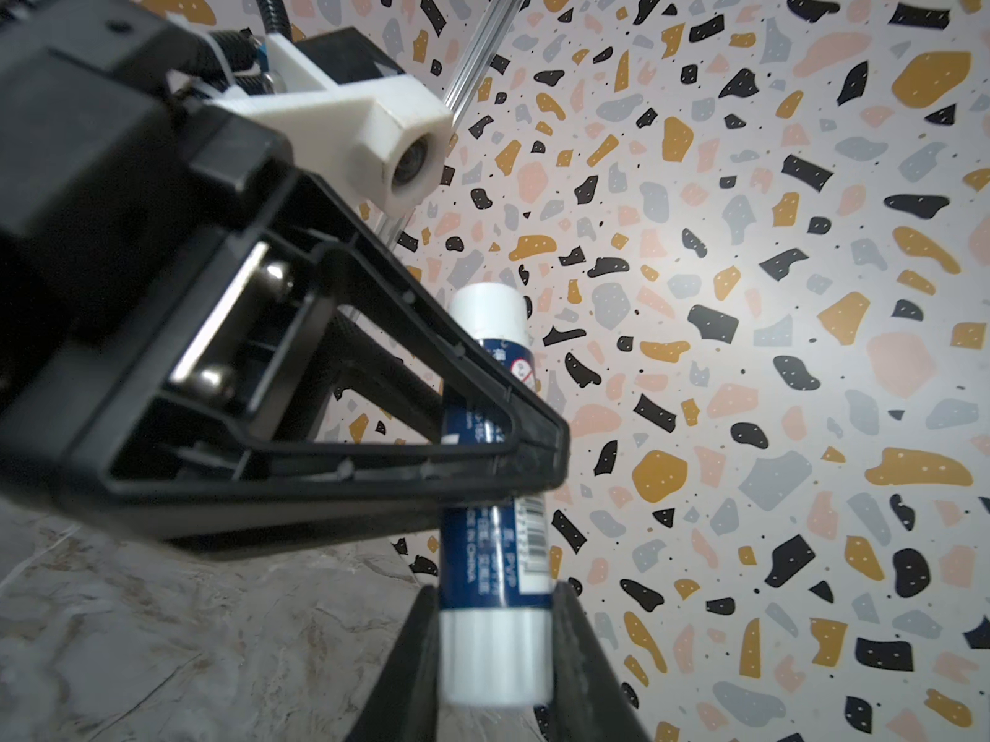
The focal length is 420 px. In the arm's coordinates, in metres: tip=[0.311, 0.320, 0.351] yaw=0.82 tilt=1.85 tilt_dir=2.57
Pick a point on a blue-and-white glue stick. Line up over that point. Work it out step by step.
Blue-and-white glue stick: at (494, 575)
Spot straight below the gripper: (490, 605)
Gap right in the image ≈ -0.007 m
Gap up in the image ≈ -0.010 m (measured in the arm's xy plane; from this camera angle, the point appears above the landing spot)
Image right, in the arm's axes = (cos(yaw), sin(yaw)) = (cos(0.82), sin(0.82)) = (0.682, 0.731)
Image up, in the arm's axes = (-sin(yaw), cos(yaw)) = (-0.731, 0.682)
Move = gap right · image right + gap up · image up = -0.007 · (0.682, 0.731) + (-0.010) · (-0.731, 0.682) = (0.003, -0.012) m
Target = tip + move = (0.311, 0.320) + (0.003, -0.012) = (0.314, 0.308) m
Distance to move = √(0.003² + (-0.012)²) = 0.012 m
Lined up to begin with (within 0.02 m)? 0.012 < 0.02, so yes
